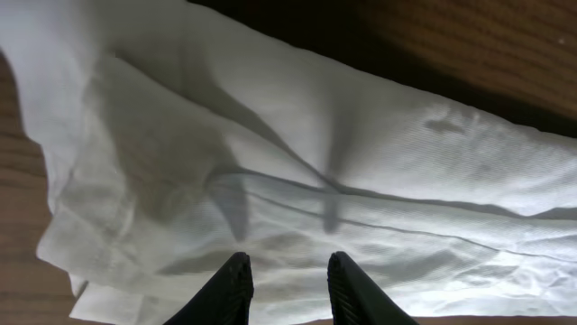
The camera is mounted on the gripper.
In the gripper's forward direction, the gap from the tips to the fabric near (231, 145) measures 11 millimetres.
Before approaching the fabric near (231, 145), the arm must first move 17 millimetres left and 38 millimetres up.
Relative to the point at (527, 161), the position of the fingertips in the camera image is lower.
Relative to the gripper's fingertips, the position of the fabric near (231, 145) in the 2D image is higher.
